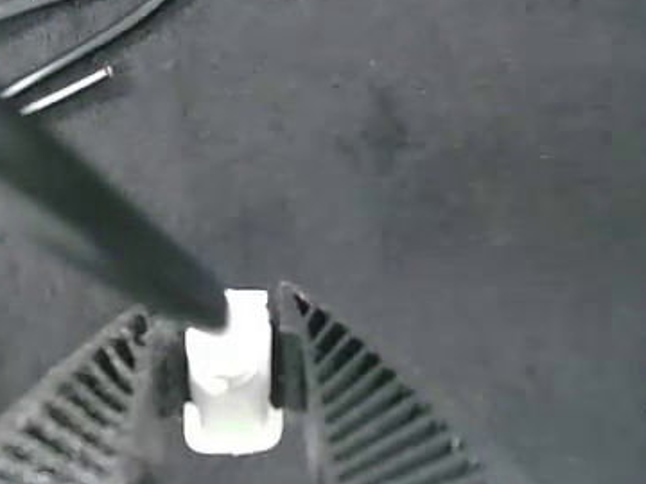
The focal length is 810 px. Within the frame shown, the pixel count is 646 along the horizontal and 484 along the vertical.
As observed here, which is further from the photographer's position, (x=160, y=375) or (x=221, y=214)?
(x=221, y=214)

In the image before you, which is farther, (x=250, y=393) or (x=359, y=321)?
(x=359, y=321)

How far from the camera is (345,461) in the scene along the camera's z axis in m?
0.095

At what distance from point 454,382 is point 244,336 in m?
0.087

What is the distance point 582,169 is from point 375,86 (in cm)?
5.3

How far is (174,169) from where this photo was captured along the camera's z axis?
205 mm

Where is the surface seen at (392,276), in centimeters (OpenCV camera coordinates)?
(1.7, 0.8, 19.7)

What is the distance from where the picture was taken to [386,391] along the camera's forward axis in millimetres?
104

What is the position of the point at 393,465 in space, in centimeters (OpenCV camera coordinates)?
(0.8, 2.5, 9.3)

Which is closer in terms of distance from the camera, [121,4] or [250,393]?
[250,393]

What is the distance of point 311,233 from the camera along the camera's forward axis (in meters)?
0.200

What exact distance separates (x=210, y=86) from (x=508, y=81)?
2.92 inches

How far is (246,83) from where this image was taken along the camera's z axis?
0.674 ft

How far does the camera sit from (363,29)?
0.670 ft

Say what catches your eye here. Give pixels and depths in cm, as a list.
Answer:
- plug (232,395): 12.0 cm

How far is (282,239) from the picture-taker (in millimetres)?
200

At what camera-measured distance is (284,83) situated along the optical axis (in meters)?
0.205

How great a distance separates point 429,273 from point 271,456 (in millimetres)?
57
